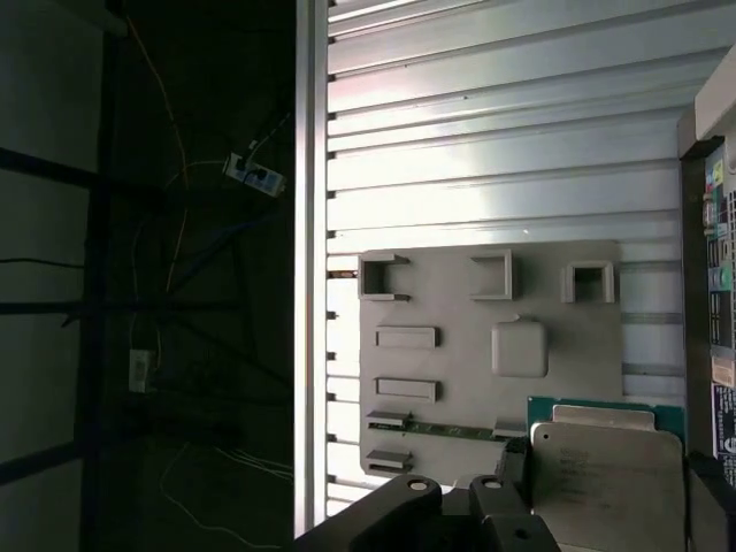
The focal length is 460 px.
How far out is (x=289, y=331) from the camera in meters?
1.308

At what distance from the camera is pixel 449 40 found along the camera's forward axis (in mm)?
384

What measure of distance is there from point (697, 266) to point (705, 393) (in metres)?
0.080

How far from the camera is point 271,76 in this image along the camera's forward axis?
1357mm

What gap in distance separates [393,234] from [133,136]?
1509 millimetres

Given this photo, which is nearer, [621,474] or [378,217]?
[621,474]

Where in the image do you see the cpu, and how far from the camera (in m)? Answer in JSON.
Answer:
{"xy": [608, 472], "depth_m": 0.149}

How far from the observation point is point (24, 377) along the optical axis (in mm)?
1376

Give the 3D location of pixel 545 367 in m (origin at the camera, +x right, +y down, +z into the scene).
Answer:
(0.091, 0.042, 0.230)

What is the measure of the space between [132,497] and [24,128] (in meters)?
1.220

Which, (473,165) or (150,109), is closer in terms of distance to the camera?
(473,165)

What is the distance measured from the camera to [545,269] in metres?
0.349

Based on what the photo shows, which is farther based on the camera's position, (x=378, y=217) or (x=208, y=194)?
(x=208, y=194)

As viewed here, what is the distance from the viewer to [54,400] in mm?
1465

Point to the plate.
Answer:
(483, 345)

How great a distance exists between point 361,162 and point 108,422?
5.177 feet

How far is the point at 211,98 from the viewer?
144.5cm

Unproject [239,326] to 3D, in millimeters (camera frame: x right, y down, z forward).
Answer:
(-381, 124, 1378)

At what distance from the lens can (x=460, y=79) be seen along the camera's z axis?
0.379 m
